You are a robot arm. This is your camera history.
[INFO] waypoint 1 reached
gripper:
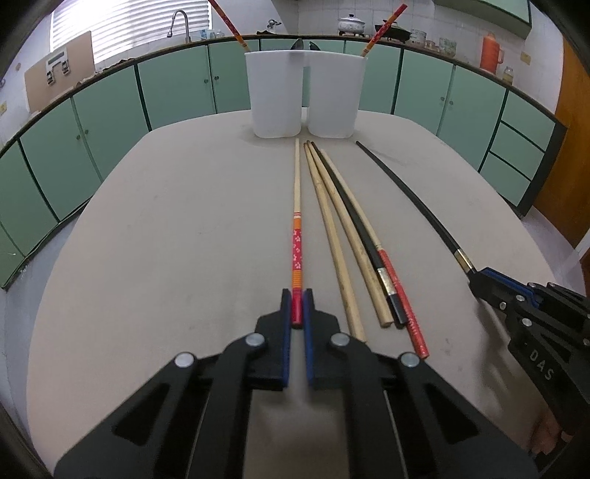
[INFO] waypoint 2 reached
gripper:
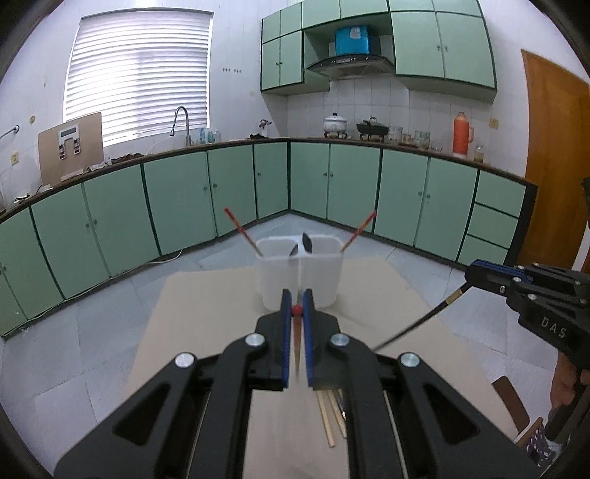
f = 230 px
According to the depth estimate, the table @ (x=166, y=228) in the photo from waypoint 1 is 7 inches from the camera.
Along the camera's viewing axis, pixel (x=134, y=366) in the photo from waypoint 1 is 4 inches out.
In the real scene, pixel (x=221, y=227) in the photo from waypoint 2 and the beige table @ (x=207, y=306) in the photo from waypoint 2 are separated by 57 inches, point to point.
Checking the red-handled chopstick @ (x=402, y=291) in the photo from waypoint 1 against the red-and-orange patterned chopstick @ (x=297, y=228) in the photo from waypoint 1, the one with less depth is the red-handled chopstick.
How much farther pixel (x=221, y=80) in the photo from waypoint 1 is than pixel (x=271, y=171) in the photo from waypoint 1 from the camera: 39 inches.
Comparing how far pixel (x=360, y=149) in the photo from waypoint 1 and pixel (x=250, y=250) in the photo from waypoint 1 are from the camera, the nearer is pixel (x=250, y=250) in the photo from waypoint 1.
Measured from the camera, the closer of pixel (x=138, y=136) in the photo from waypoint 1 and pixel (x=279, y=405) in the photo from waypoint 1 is pixel (x=279, y=405) in the photo from waypoint 1.
